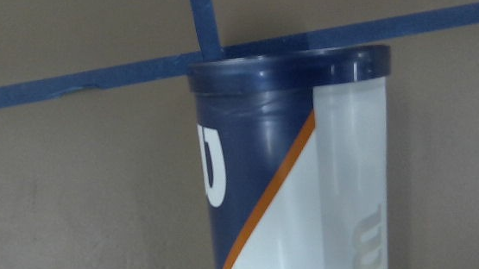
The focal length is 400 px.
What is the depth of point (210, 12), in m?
0.186
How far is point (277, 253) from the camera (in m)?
0.141
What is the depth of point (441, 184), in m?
0.212
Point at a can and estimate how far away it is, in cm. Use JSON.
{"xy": [292, 124], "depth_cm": 13.0}
